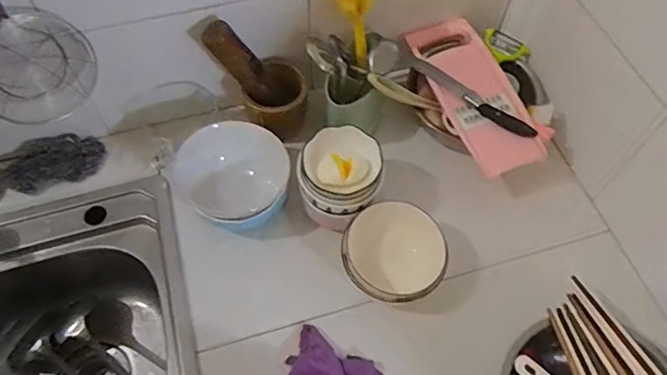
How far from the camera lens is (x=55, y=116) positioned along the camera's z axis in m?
0.724

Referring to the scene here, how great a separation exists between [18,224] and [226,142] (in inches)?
12.44

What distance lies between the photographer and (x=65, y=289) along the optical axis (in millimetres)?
840

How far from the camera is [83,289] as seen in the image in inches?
34.23

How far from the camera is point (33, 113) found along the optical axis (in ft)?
2.312

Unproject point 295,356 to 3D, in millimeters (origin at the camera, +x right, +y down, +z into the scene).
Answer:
(-47, 207, 648)

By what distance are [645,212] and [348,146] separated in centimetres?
39.4

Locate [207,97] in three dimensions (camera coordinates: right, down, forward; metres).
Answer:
(-0.196, -0.141, 0.817)

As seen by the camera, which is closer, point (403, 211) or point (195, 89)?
point (403, 211)

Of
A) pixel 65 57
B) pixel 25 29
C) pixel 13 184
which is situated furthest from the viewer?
pixel 13 184

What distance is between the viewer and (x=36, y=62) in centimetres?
65.3

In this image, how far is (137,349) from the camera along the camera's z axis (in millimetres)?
815

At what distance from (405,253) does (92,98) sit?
19.61 inches

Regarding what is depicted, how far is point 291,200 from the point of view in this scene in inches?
29.18

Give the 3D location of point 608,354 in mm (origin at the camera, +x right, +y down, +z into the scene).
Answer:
(304, 184, 586)

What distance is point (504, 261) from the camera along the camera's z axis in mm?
721

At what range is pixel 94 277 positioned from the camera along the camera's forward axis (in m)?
0.852

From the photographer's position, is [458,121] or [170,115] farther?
[170,115]

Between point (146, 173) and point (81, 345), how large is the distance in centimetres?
27.9

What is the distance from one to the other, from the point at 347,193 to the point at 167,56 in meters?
0.330

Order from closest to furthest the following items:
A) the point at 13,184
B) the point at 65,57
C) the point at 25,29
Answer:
the point at 25,29
the point at 65,57
the point at 13,184

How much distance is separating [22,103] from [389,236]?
506mm

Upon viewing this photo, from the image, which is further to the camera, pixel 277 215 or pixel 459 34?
pixel 459 34
